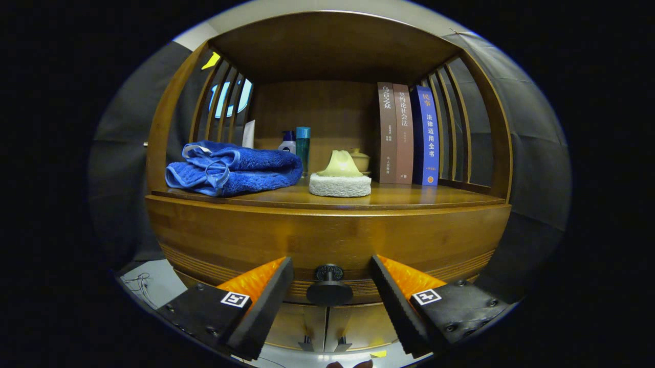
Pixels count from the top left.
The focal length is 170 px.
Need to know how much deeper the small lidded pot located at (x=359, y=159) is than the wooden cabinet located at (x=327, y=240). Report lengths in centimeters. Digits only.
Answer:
25.9
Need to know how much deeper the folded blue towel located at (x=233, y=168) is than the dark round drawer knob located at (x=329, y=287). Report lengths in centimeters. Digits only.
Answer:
6.5
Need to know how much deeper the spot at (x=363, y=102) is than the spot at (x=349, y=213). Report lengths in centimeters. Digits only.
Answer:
32.2
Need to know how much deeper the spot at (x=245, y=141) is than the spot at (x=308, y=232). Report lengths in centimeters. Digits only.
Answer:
25.4
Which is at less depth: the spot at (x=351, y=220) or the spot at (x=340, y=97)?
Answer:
spot at (x=351, y=220)
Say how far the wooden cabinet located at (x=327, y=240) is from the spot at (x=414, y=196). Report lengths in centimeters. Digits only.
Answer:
12.5
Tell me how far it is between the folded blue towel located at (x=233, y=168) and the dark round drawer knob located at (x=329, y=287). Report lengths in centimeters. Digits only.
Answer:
16.9
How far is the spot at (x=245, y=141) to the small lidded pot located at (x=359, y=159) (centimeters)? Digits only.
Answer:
30.2
